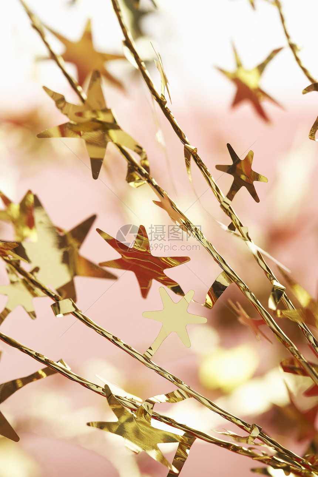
**Question:** Give the true size of the shiny star ornament located at x=93, y=127 along its longest axis.
(a) 2.5 inches
(b) 0.8 inches
(c) 1.4 inches
**Answer:** c

**Question:** Along the viewing direction, how far away is the shiny star ornament located at x=93, y=127?
(a) 7.8 inches
(b) 11.4 inches
(c) 5.3 inches
**Answer:** c

